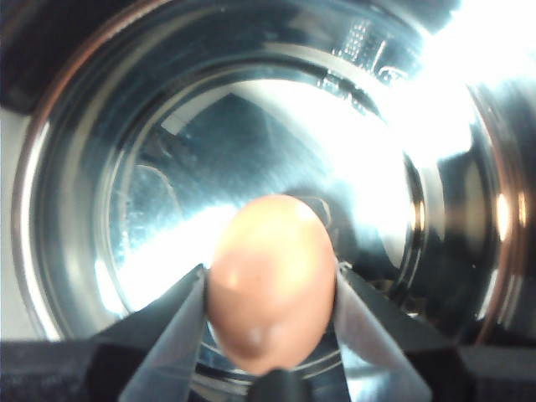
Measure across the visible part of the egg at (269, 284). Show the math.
True span ≈ 4.0 cm
Endpoints: (208, 284), (335, 284)
Apparent span = 335 - 208 = 127 px
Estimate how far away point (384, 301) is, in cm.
10.3
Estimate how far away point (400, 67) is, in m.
0.13
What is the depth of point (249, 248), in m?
0.11
